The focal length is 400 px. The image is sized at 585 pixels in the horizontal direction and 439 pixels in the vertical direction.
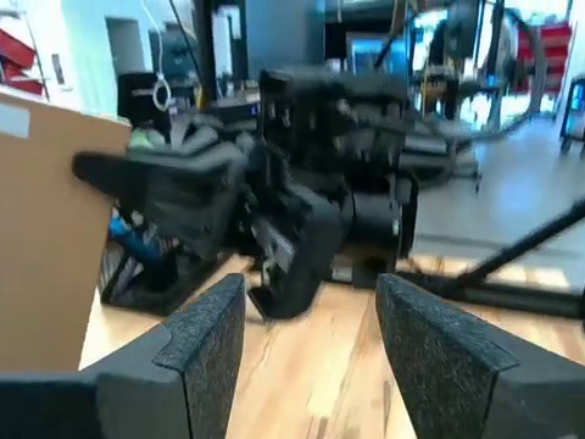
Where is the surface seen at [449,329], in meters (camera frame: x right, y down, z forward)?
(0.029, 0.020, 0.073)

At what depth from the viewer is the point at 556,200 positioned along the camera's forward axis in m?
3.27

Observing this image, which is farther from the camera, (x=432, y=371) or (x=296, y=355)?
(x=296, y=355)

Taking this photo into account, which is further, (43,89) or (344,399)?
(43,89)

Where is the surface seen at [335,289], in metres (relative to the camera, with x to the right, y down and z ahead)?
(0.085, 0.140, 0.788)

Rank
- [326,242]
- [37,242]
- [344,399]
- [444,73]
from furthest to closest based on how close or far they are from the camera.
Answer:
[444,73] > [344,399] > [37,242] > [326,242]

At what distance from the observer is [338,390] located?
0.55 meters

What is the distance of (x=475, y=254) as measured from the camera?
8.073 ft

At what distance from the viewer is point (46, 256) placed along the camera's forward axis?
0.627 feet

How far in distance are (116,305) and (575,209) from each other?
68.4 cm

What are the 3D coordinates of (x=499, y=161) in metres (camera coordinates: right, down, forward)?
(2.259, -0.633, 4.388)

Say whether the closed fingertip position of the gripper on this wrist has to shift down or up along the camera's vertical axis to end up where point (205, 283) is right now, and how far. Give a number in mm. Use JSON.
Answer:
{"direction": "down", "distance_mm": 69}

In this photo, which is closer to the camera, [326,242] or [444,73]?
[326,242]

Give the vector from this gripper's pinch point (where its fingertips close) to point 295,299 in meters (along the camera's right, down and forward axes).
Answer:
(-0.005, 0.013, 0.056)

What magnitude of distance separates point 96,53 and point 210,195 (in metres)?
5.58

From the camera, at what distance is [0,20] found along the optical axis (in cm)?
339.7

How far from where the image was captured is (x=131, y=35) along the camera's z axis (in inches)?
193.91

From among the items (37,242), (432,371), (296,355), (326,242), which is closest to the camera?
(432,371)

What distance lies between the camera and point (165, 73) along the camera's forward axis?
3882 millimetres

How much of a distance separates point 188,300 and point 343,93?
380mm

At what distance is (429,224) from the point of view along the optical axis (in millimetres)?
2874

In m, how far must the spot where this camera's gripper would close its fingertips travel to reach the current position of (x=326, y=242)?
0.06

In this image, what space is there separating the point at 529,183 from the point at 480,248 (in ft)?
5.30

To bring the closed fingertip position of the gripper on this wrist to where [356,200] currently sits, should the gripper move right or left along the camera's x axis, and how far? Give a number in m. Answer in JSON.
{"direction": "right", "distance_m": 0.035}

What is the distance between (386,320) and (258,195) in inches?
4.66

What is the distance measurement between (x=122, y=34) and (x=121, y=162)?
5669mm

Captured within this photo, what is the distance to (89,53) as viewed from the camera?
475.6cm
